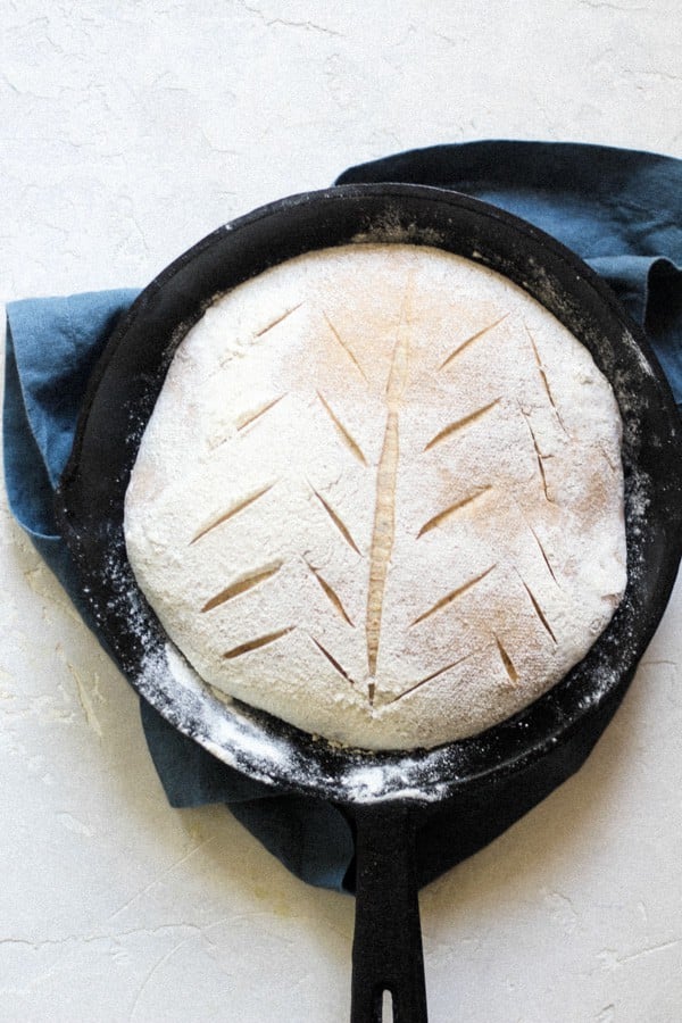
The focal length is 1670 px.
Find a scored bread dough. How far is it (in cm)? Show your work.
Location: (381, 496)
Edges: (238, 288), (527, 704)
Size in pixels = sqrt((527 - 238)^2 + (704 - 288)^2) = 507 px
Actual size ≈ 23.0 cm
Depth = focal length * actual size / size in pixels = 1670 * 23.0 / 507 = 75.8 cm
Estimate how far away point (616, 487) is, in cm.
77.7
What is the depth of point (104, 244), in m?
0.837
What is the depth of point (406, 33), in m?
0.856
